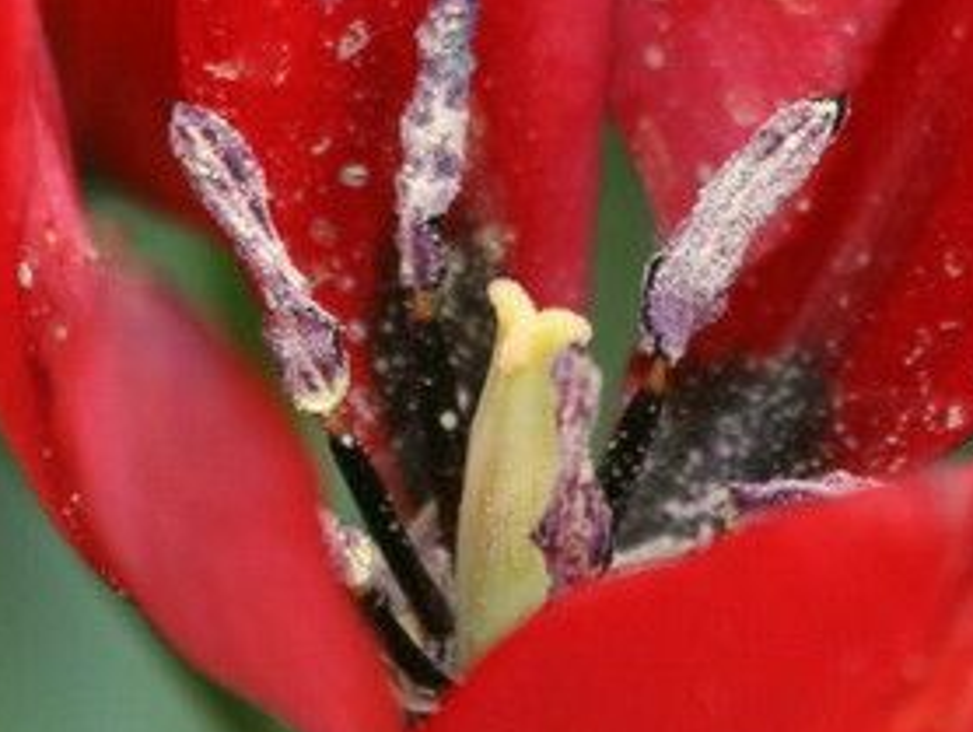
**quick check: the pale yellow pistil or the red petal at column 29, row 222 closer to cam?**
The red petal.

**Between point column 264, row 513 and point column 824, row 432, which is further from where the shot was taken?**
Point column 824, row 432.

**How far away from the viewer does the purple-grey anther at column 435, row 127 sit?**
257 mm.

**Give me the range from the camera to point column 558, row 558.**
256 mm.

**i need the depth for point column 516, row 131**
266 mm.

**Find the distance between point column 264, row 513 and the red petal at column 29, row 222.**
20 mm.

